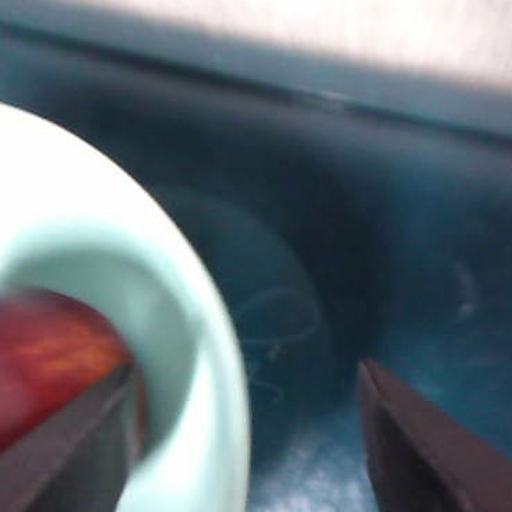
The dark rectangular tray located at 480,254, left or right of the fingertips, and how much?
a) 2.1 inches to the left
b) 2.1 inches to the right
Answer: b
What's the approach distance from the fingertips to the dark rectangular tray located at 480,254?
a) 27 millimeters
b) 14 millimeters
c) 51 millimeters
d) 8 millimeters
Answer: a
